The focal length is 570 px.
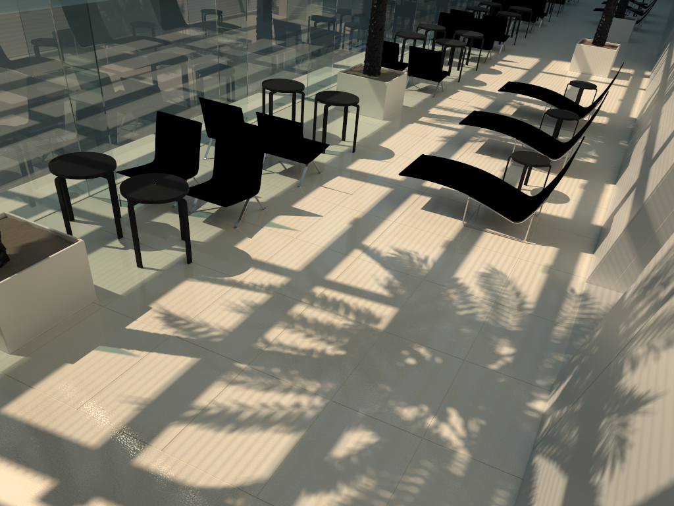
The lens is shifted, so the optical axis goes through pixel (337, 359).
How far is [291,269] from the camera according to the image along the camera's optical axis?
249 inches

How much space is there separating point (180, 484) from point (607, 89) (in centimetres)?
1056

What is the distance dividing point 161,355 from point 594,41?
605 inches

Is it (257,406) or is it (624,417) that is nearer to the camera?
(624,417)

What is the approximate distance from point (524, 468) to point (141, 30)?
680 cm

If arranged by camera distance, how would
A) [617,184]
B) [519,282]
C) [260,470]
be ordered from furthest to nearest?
1. [617,184]
2. [519,282]
3. [260,470]

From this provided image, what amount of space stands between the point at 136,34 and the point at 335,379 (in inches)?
207

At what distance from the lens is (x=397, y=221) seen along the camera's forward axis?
7450 millimetres

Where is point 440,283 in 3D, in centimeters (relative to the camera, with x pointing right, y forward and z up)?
(115, 635, 84)

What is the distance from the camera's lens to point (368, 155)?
918cm

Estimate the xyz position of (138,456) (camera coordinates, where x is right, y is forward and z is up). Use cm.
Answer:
(-144, 416, -70)

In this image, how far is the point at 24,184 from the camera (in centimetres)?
638

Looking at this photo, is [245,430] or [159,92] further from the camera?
[159,92]

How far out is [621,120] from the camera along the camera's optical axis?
11942 millimetres

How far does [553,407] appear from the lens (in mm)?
4634

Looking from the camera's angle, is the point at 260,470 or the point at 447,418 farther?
the point at 447,418

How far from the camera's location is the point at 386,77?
10666 millimetres

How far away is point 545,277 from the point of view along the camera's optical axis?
665cm

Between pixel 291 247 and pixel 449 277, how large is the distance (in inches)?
72.7

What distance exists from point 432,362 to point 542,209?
412 centimetres

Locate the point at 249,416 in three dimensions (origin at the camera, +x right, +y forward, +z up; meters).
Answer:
(-0.69, 4.56, -0.45)

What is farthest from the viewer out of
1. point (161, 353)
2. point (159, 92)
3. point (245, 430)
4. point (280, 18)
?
point (280, 18)

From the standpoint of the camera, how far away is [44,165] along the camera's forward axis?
6.53 m
